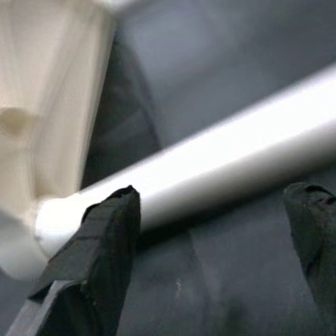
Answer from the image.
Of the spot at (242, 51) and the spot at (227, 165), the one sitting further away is the spot at (242, 51).
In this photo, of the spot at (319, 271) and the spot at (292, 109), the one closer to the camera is the spot at (319, 271).
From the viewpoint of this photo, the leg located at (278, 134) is 14.0 centimetres away.
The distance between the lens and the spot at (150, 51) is 37.1 centimetres.
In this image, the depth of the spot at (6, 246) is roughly 18.4 centimetres.
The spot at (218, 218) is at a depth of 16.7 centimetres.
